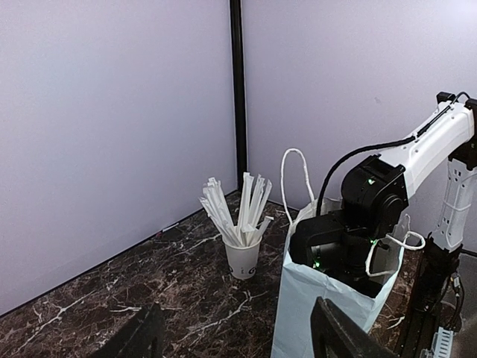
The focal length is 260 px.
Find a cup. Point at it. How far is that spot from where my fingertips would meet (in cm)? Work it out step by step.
Where the fingertips would meet: pixel (238, 315), depth ≈ 9.2 cm
Cup: pixel (242, 259), depth ≈ 54.7 cm
Forward = object depth − fingertip depth = 54.7 − 9.2 = 45.5 cm
Right of the fingertips ≈ 2.0 cm
Down from the fingertips ≈ 12.0 cm
Straight-line distance = √(forward² + right² + down²) = √(45.5² + 2.0² + 12.0²) = 47.1 cm
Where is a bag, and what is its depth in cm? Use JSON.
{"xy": [302, 283], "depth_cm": 25.1}
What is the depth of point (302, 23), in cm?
69.3
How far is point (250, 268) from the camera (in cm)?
57.0
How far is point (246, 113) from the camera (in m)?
0.976
